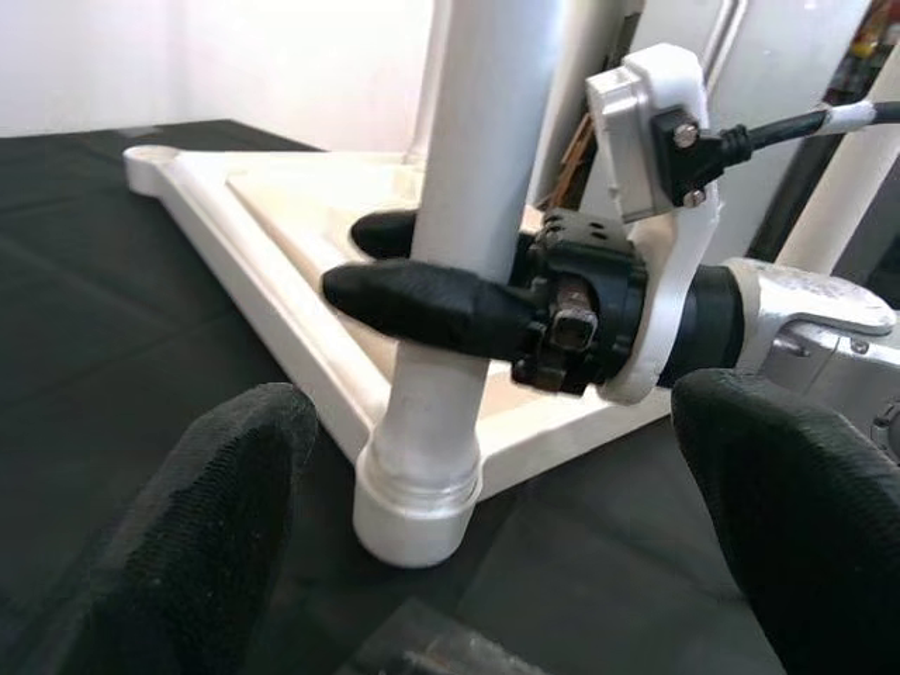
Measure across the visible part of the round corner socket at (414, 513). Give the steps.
Actual span ≈ 5.1 cm
Endpoints: (355, 501), (465, 524)
Apparent span = √((465 − 355)² + (524 − 501)²) = 112 px
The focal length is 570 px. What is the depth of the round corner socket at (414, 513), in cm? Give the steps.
Depth = focal length × actual span ÷ apparent span = 570 × 5.1 ÷ 112 = 26.0 cm
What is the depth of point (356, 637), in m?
0.227
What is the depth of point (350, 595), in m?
0.242
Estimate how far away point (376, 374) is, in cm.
30.6
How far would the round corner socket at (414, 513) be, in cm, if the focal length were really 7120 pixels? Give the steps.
Depth = focal length × actual span ÷ apparent span = 7120 × 5.1 ÷ 112 = 324.2 cm
